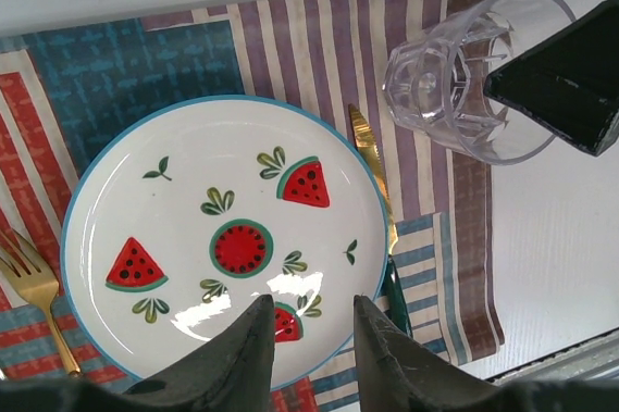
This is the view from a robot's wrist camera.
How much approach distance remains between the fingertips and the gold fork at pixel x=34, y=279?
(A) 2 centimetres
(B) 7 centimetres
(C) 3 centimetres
B
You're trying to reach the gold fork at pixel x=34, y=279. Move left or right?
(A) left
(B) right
A
